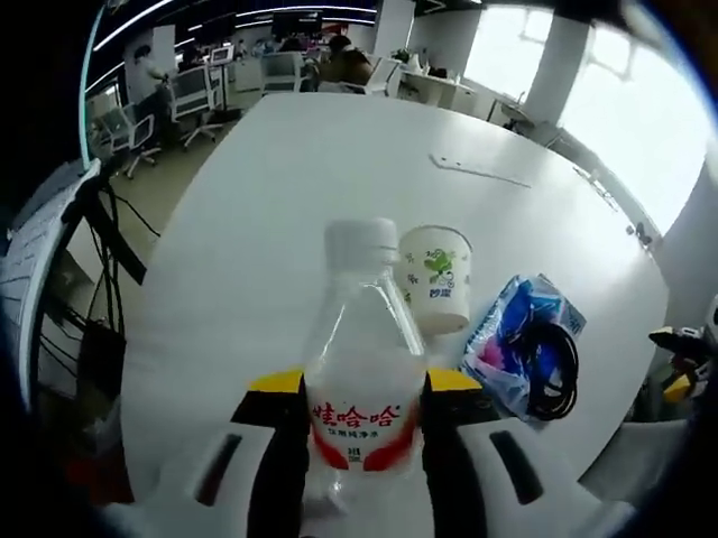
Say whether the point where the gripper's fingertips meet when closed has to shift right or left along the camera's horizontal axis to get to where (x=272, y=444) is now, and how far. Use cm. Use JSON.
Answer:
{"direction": "left", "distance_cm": 2.7}

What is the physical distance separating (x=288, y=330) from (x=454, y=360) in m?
0.149

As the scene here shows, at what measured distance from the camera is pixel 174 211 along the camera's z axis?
0.825 ft

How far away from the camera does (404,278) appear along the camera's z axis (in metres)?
0.193

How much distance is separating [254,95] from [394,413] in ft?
15.734

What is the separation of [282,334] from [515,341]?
8.16 inches

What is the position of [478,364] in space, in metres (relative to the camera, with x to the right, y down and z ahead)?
(0.091, 0.080, 0.166)

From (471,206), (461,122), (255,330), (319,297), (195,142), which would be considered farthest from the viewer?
(195,142)

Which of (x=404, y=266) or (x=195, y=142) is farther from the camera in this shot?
(x=195, y=142)

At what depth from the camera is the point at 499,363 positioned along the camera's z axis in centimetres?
16.6

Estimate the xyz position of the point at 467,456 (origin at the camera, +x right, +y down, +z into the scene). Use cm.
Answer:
(2.7, 5.2, 4.5)

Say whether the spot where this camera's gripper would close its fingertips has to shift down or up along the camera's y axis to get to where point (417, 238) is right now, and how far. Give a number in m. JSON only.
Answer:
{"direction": "up", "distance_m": 0.075}

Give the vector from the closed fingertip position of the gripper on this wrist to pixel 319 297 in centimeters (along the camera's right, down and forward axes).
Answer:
(-4.1, -2.3, 8.8)

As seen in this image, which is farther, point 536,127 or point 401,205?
point 536,127

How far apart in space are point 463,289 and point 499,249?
0.546ft

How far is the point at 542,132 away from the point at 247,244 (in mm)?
1849

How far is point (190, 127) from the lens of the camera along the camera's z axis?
1849 millimetres

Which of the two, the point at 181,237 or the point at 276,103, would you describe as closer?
the point at 181,237

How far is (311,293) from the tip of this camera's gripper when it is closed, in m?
0.105

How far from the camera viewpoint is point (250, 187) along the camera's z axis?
11.77 inches

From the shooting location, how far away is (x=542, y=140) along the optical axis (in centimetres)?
107.1

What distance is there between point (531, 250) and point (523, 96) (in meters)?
3.387

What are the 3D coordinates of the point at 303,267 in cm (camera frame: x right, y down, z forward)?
(-6.3, 0.0, 23.0)

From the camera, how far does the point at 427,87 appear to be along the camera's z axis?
2.924 m

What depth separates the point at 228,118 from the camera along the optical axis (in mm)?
2263

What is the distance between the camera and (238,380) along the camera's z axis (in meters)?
0.154

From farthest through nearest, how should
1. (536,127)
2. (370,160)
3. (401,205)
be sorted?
(536,127), (370,160), (401,205)
